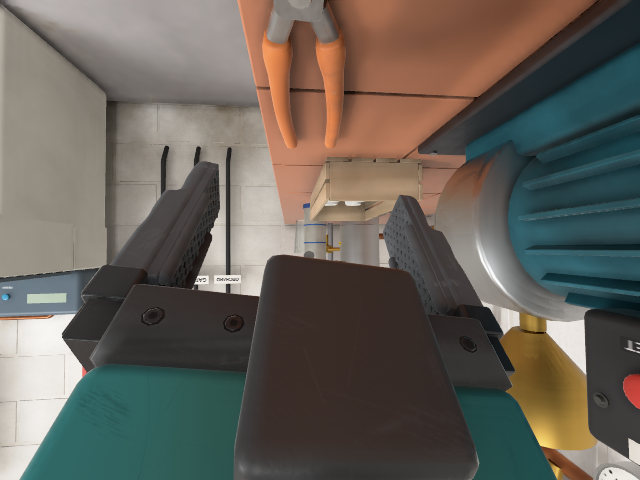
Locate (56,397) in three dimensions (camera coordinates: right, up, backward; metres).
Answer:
(-1.218, -0.728, -1.311)

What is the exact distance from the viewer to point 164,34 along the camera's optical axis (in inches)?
37.64

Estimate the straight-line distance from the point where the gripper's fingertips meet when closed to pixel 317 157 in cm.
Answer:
25.4

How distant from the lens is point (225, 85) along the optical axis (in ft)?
4.126

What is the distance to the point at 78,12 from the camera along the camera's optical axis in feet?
2.835

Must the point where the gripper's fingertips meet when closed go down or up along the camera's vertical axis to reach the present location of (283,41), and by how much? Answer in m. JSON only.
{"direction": "up", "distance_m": 0.087}

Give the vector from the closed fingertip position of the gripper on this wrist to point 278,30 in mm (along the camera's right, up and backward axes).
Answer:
(-15, 87, 10)

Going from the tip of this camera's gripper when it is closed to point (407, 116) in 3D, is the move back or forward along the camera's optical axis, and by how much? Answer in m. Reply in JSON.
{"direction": "forward", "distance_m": 0.116}

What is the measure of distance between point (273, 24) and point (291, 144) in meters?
0.162

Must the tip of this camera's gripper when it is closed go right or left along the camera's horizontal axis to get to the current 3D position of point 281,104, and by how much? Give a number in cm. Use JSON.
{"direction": "left", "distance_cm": 2.3}

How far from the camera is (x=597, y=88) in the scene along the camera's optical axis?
177 mm

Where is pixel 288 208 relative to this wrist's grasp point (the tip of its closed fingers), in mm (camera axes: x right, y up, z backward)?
(-93, 78, -734)

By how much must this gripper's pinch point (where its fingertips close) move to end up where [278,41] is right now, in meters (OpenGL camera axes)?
(-0.017, 0.087, 0.002)

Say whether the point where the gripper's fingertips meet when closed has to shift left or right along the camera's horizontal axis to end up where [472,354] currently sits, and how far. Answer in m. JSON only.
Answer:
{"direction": "right", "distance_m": 0.046}

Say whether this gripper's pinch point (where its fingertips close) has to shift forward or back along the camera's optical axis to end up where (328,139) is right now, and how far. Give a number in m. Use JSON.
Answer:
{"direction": "forward", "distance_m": 0.138}

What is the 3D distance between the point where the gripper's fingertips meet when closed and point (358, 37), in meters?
0.105

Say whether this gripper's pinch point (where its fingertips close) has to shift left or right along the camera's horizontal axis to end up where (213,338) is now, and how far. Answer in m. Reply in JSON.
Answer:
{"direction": "left", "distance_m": 0.017}

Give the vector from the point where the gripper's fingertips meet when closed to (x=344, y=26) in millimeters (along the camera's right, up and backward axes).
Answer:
(20, 100, -5)
